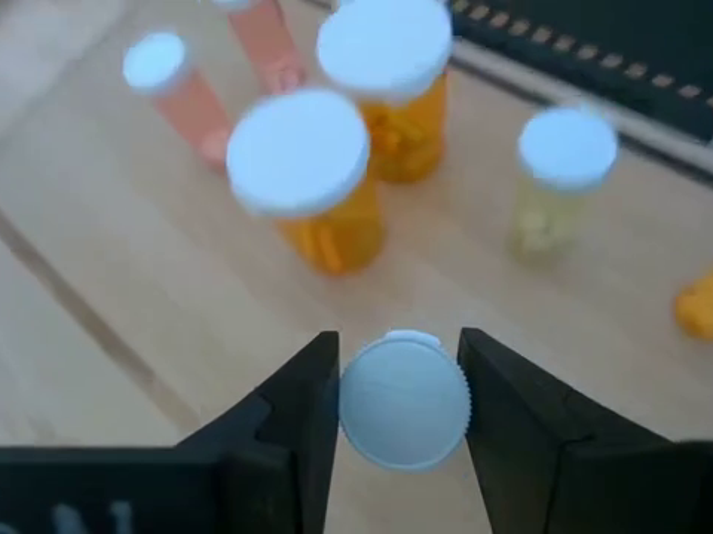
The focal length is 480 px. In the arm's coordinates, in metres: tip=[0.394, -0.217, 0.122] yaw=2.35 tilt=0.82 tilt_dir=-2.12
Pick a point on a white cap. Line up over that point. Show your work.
White cap: pixel (404, 386)
Going straight down, the gripper lands at: (396, 351)
Offset right in the picture ≈ 0.004 m
Offset up in the picture ≈ -0.011 m
Picture right, in the arm's axes = (cos(yaw), sin(yaw)) = (cos(2.35), sin(2.35)) = (-0.703, 0.711)
Picture up, in the arm's axes = (-sin(yaw), cos(yaw)) = (-0.711, -0.703)
Move = offset right · picture right + offset up · picture up = 0.004 · (-0.703, 0.711) + (-0.011) · (-0.711, -0.703) = (0.005, 0.011) m
Goal = tip + move = (0.394, -0.217) + (0.005, 0.011) = (0.399, -0.206) m
Distance to move = √(0.005² + 0.011²) = 0.012 m
Lined up before the move (within 0.02 m)? 0.012 < 0.02, so yes
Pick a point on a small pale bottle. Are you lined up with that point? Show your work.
Small pale bottle: pixel (569, 138)
Going straight down, the gripper lands at: (396, 351)
Offset right in the picture ≈ 0.051 m
Offset up in the picture ≈ 0.063 m
Picture right, in the arm's axes = (cos(yaw), sin(yaw)) = (cos(2.35), sin(2.35)) = (-0.703, 0.711)
Picture up, in the arm's axes = (-sin(yaw), cos(yaw)) = (-0.711, -0.703)
Move = offset right · picture right + offset up · picture up = 0.051 · (-0.703, 0.711) + 0.063 · (-0.711, -0.703) = (-0.081, -0.008) m
Goal = tip + move = (0.394, -0.217) + (-0.081, -0.008) = (0.313, -0.225) m
Distance to move = √((-0.081)² + (-0.008)²) = 0.081 m
Lined up (within 0.02 m)? 0.081 ≥ 0.02, so no
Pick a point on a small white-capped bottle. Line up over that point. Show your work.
Small white-capped bottle: pixel (162, 74)
Going straight down, the gripper lands at: (396, 351)
Offset right in the picture ≈ -0.085 m
Offset up in the picture ≈ 0.112 m
Picture right, in the arm's axes = (cos(yaw), sin(yaw)) = (cos(2.35), sin(2.35)) = (-0.703, 0.711)
Picture up, in the arm's axes = (-sin(yaw), cos(yaw)) = (-0.711, -0.703)
Move = offset right · picture right + offset up · picture up = -0.085 · (-0.703, 0.711) + 0.112 · (-0.711, -0.703) = (-0.020, -0.139) m
Goal = tip + move = (0.394, -0.217) + (-0.020, -0.139) = (0.374, -0.356) m
Distance to move = √((-0.020)² + (-0.139)²) = 0.140 m
Lined up before the move (within 0.02 m)? 0.140 ≥ 0.02, so no
